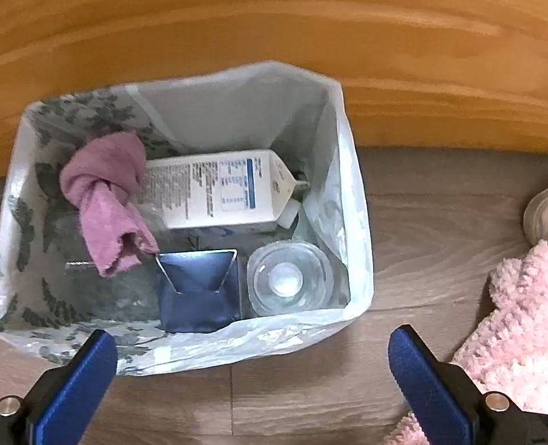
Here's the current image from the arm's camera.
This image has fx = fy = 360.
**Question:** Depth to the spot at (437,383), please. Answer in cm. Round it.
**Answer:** approximately 8 centimeters

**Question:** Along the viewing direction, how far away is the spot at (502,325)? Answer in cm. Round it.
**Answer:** approximately 27 centimeters

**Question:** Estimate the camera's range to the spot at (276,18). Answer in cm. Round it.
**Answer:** approximately 19 centimeters

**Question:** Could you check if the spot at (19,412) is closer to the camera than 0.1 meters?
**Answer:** yes

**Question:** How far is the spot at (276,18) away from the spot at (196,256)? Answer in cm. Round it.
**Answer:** approximately 17 centimeters

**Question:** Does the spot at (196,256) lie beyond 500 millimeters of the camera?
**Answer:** no

